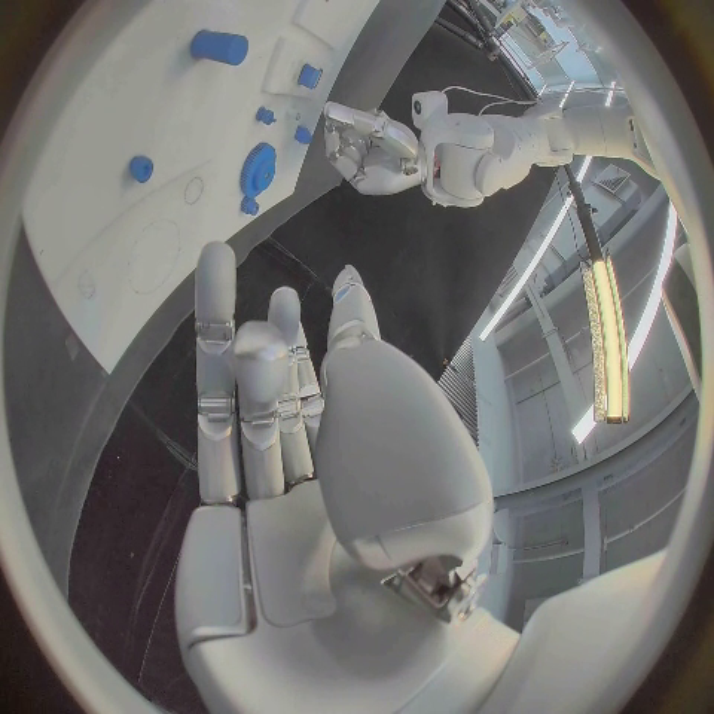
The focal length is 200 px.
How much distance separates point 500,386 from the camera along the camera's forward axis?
206.4cm

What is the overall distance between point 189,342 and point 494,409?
244.6 centimetres

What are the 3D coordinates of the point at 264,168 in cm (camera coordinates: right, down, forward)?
(-10.6, -18.5, 19.3)

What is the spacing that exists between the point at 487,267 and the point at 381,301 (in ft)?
2.245

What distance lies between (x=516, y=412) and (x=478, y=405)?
115.0cm

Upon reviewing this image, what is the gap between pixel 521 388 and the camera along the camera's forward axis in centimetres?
209.4

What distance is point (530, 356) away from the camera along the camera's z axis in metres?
2.066

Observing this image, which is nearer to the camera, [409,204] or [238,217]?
[238,217]

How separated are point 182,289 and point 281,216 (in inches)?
10.51

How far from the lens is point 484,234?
0.917 m

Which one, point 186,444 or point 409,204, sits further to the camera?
point 409,204

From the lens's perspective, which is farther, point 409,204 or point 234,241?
point 409,204

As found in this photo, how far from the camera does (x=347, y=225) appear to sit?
93.2 cm

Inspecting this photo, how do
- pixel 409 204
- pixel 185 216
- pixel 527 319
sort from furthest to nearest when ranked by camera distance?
pixel 527 319 > pixel 409 204 > pixel 185 216

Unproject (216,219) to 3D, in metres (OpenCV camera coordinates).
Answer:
(-0.162, -0.133, 0.190)

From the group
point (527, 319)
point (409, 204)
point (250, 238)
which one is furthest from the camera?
point (527, 319)

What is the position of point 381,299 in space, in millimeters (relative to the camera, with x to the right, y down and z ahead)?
(181, -259, 1122)

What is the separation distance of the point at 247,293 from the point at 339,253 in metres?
0.495

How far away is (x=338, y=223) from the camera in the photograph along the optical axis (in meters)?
0.926

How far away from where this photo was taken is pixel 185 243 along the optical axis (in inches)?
6.25

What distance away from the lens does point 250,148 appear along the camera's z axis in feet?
0.554

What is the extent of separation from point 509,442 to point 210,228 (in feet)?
8.738

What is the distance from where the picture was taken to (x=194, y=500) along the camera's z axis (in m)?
0.482
